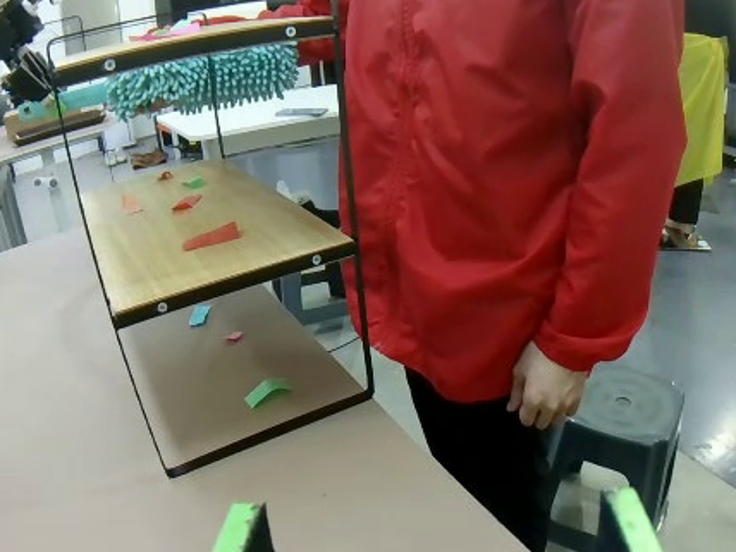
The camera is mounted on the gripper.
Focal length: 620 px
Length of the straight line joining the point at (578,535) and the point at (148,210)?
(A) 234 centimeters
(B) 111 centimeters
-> (B)
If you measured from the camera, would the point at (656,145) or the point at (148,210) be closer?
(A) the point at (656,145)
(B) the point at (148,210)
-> (A)
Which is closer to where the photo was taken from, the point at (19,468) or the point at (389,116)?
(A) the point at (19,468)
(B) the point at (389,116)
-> (A)
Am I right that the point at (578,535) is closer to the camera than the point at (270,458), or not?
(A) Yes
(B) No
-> (B)
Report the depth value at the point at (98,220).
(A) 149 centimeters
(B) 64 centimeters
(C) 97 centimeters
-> (B)
